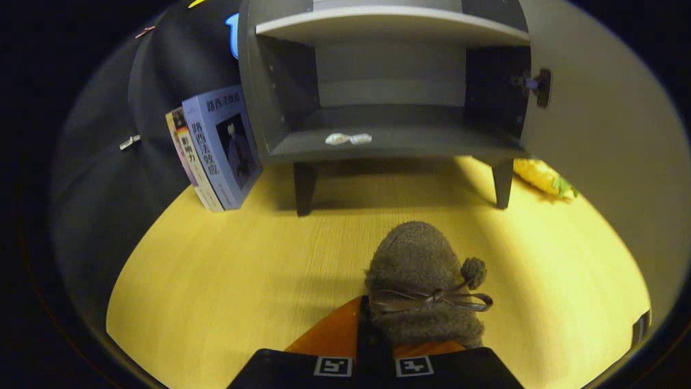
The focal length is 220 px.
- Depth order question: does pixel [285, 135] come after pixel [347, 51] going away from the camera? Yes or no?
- no
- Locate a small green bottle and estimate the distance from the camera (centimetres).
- not in the image
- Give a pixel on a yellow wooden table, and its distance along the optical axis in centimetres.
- [221, 283], 25.6 cm
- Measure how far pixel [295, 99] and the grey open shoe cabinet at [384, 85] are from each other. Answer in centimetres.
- ~23.5 cm
